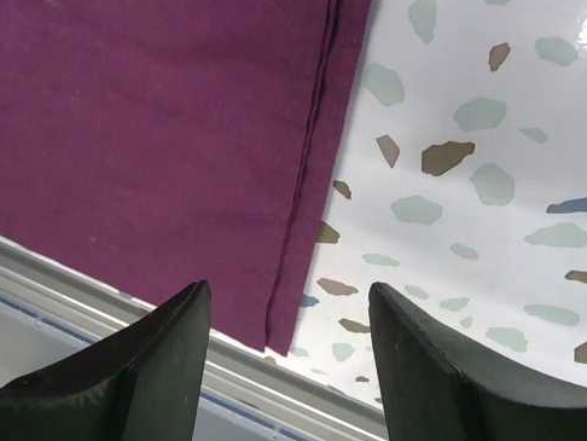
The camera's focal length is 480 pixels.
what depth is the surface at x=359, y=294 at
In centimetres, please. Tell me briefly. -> Close to 23.7 centimetres.
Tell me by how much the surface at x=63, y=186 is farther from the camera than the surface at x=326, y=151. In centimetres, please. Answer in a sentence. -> Depth difference is 8.4 centimetres.
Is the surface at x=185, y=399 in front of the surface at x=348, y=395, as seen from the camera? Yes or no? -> Yes.
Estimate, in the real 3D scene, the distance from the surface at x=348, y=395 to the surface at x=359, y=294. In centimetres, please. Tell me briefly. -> Best guess: 10.9 centimetres.
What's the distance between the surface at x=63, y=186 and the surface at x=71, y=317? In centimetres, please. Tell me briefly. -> 17.8 centimetres or so.
